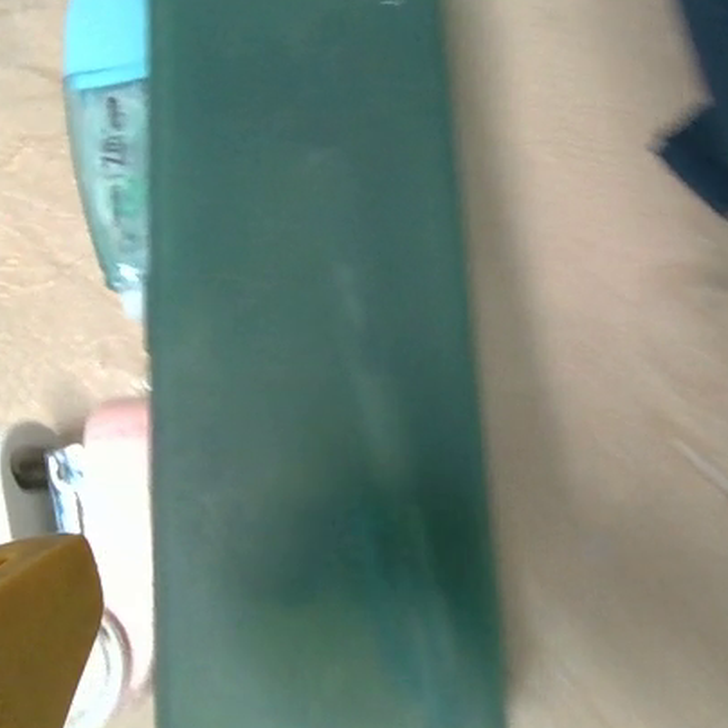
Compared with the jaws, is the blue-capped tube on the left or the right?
Left.
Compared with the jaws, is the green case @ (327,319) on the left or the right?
Left.
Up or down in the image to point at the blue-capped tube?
Up.
